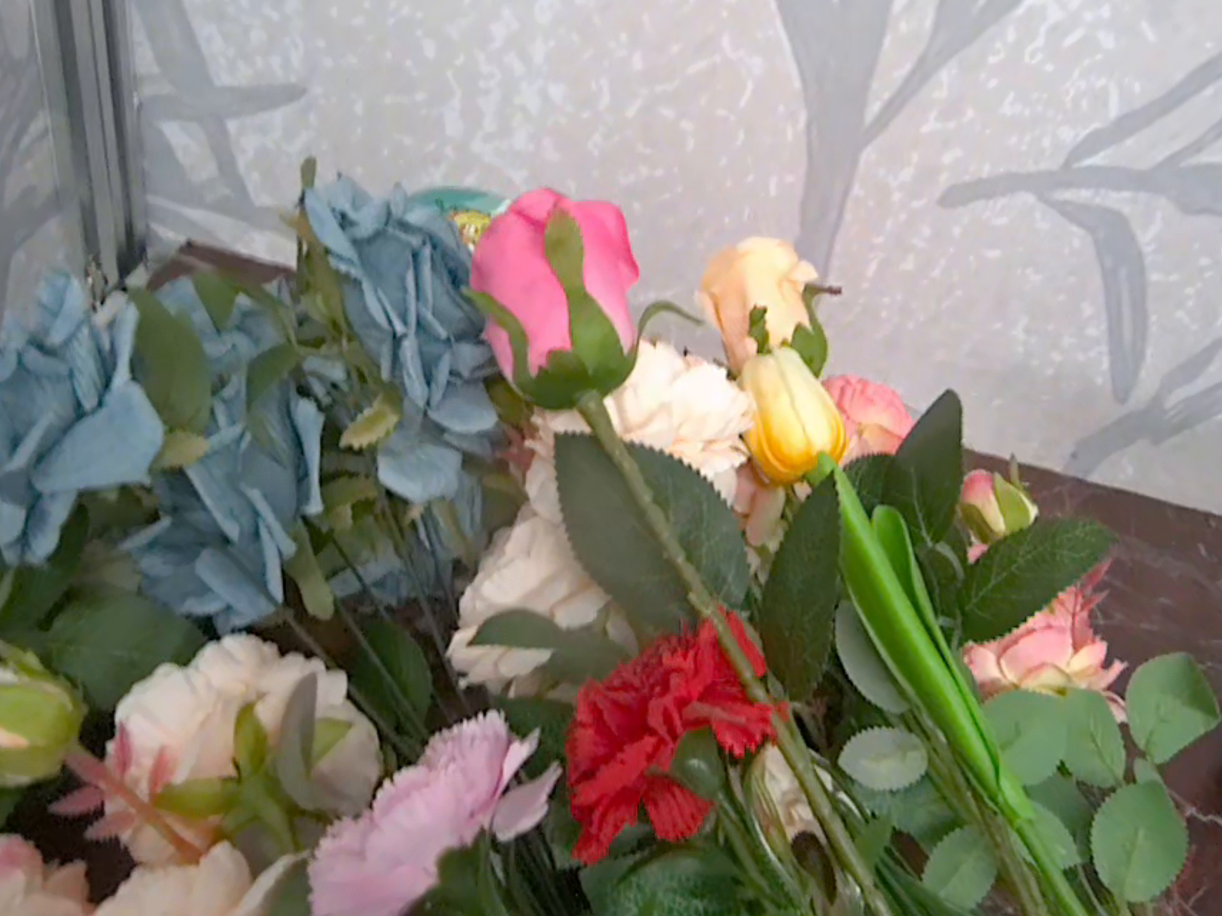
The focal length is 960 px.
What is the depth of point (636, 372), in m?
0.301
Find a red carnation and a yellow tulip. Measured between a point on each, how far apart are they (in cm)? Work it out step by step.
Red carnation: pixel (673, 690), depth ~ 23.7 cm
Yellow tulip: pixel (798, 435), depth ~ 31.9 cm
Difference in the image plane ~ 7.5 cm
Depth difference = 31.9 - 23.7 = 8.2 cm
Straight-line distance = sqrt(difference in the image plane**2 + depth difference**2) = sqrt(7.5**2 + 8.2**2) = 11.1 cm
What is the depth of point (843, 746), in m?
0.320
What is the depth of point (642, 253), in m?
0.555
